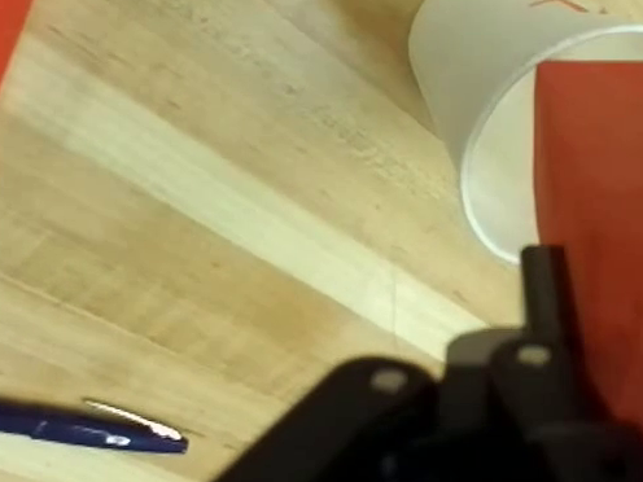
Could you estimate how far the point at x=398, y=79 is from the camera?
around 34.2 cm

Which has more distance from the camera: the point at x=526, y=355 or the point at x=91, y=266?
the point at x=91, y=266

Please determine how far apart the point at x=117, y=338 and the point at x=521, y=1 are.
around 20.0 cm

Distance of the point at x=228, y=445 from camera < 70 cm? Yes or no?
yes

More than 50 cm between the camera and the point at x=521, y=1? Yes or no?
no

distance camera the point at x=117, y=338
around 38.1 cm

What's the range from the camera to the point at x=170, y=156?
around 34.2 cm

